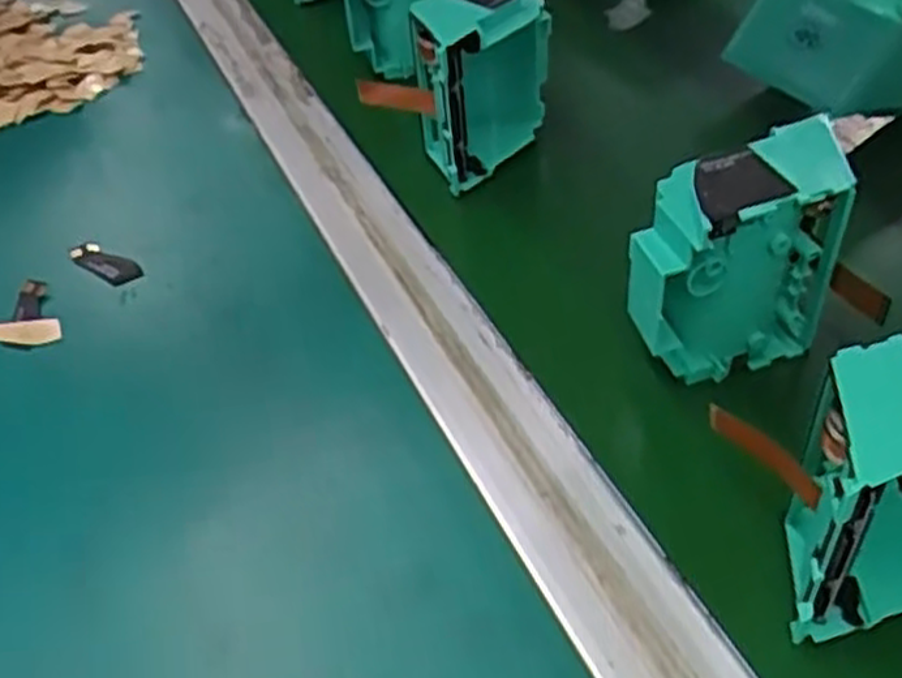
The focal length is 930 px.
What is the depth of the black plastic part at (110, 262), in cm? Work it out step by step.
Endpoints: (70, 249), (137, 279)
Actual size ≈ 3.2 cm
Size in the image = √((137 - 70)² + (279 - 249)²) = 73 px
Depth = focal length · actual size / size in the image = 930 · 3.2 / 73 = 40.8 cm
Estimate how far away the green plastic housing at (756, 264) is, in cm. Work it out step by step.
Endpoints: (772, 128), (770, 364)
Actual size ≈ 8.0 cm
Size in the image = √((772 - 770)² + (364 - 128)²) = 236 px
Depth = focal length · actual size / size in the image = 930 · 8.0 / 236 = 31.5 cm
